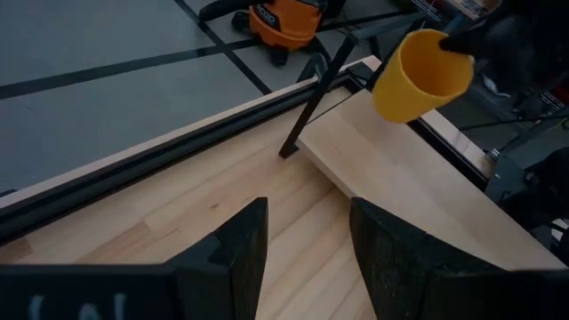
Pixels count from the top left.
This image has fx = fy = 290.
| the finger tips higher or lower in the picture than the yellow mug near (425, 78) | lower |
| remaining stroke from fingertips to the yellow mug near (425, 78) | 11.6 in |
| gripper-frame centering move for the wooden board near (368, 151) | 3.9 in right and 2.4 in down |
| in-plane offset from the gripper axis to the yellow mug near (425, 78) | 6.7 in right and 1.2 in up |
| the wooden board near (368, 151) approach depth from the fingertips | 10.7 in |
